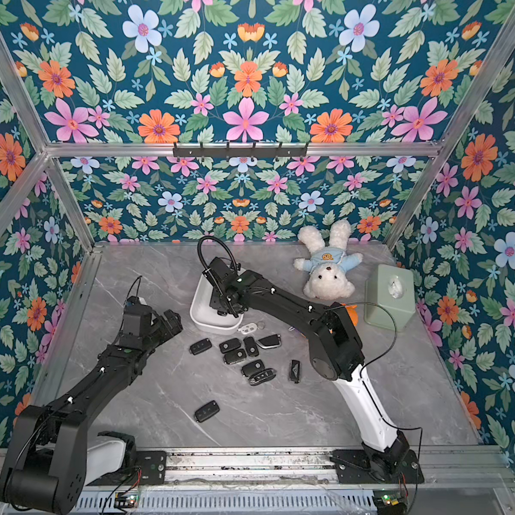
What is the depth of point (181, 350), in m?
0.952
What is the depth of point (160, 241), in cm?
125.1
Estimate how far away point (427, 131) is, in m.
0.931
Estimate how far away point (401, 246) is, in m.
1.196
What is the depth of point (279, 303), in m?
0.666
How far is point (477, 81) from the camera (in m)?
0.806
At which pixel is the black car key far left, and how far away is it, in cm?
(196, 348), 94.1 cm
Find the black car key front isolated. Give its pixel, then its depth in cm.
(209, 410), 82.7 cm
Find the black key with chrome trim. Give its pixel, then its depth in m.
(261, 378), 0.875 m
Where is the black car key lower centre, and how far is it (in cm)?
(250, 368), 90.3 cm
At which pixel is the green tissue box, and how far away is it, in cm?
(390, 298), 96.1 cm
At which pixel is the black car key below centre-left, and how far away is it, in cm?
(237, 355), 92.0 cm
